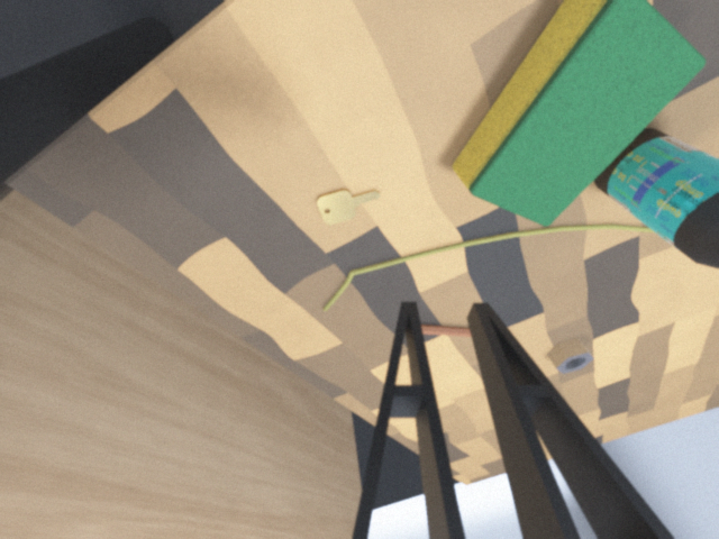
**How far is the nut near (569, 353) from where the picture was taken? Roughly is fine.**
The nut near (569, 353) has a depth from the camera of 387 millimetres.

**In three-dimensional space, how far apart are the bottle near (669, 192) and the pencil near (445, 330)? Roughly is fine.**
The straight-line distance between the bottle near (669, 192) and the pencil near (445, 330) is 198 millimetres.

**what's the real distance the sponge near (575, 104) to the key near (343, 204)
Roughly is fine.**
Between the sponge near (575, 104) and the key near (343, 204), the distance is 137 millimetres.

**how far away is the nut near (569, 353) from point (567, 5)
Roughly is fine.**
Point (567, 5) and the nut near (569, 353) are 342 millimetres apart.

**is the pencil near (445, 330) nearer to camera compared to point (558, 359)**
Yes.

**From the camera, how far is the bottle near (669, 192)? Roughly is fine.**
From the lens, the bottle near (669, 192) is about 194 millimetres away.

**Report the depth value at the key near (343, 204). Roughly is fine.**
Seen from the camera, the key near (343, 204) lies at a depth of 227 millimetres.

**How far is point (543, 286) from point (229, 217)? Roughly is fine.**
The Euclidean distance from point (543, 286) to point (229, 217) measures 282 millimetres.

